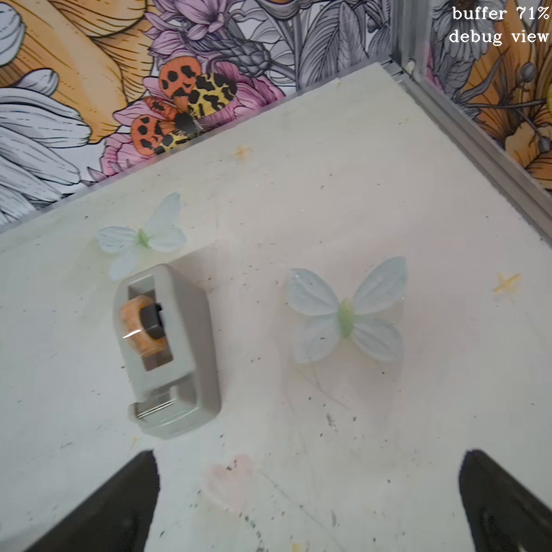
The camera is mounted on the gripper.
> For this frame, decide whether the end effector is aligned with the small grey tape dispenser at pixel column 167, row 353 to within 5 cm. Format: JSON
{"answer": false}
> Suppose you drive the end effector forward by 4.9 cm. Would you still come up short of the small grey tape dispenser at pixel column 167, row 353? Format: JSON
{"answer": true}
